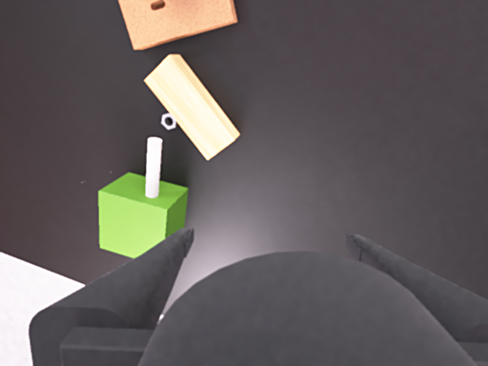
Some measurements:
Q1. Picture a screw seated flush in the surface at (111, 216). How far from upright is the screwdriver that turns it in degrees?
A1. 0

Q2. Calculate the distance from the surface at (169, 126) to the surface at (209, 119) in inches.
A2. 2.2

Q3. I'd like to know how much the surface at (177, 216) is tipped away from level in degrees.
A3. 90

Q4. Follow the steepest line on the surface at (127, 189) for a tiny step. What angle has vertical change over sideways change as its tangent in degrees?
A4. 90

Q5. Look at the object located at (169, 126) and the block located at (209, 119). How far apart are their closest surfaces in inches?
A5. 0.3

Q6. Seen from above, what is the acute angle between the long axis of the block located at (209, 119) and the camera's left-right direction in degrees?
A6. 52

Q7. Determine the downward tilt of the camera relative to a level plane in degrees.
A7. 64

